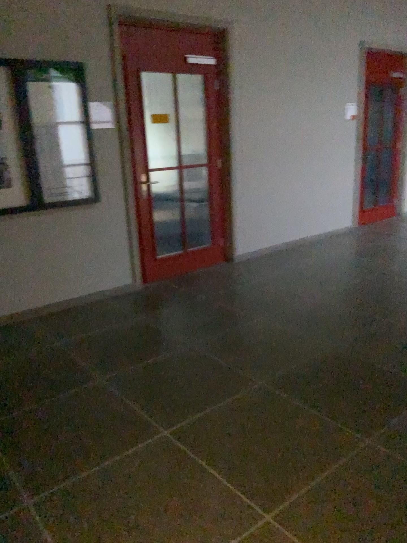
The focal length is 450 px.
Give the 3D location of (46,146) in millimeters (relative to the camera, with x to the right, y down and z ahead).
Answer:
(-1255, -958, 3648)

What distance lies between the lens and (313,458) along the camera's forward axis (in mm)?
2016

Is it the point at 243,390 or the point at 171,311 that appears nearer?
the point at 243,390

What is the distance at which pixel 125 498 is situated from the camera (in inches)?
72.3

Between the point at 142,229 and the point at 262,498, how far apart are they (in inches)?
119

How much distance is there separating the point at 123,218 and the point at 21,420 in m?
2.26

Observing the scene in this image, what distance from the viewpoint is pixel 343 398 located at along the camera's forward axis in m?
2.45

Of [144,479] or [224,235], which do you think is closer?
[144,479]

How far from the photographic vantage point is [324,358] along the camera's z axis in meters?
2.90

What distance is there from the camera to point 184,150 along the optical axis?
4.66m

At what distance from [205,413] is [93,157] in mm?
2533

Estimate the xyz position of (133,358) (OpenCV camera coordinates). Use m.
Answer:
(-0.46, 0.62, 3.02)

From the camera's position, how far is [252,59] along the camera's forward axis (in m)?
4.66

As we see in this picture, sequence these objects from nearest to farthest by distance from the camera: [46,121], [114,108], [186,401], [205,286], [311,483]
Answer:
[311,483]
[186,401]
[46,121]
[114,108]
[205,286]

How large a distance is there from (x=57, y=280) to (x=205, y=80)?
2.51 meters

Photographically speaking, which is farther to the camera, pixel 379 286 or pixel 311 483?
pixel 379 286

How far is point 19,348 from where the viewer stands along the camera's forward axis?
3.19 meters

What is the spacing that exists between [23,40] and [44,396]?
261 centimetres

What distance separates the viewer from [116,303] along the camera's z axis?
4008mm

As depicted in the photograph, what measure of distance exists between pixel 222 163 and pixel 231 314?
6.44 ft

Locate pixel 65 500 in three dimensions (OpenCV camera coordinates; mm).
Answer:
(-556, 954, 1842)

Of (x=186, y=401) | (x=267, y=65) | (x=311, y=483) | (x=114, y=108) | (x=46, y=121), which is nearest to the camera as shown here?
(x=311, y=483)

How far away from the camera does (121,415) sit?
2.38 meters
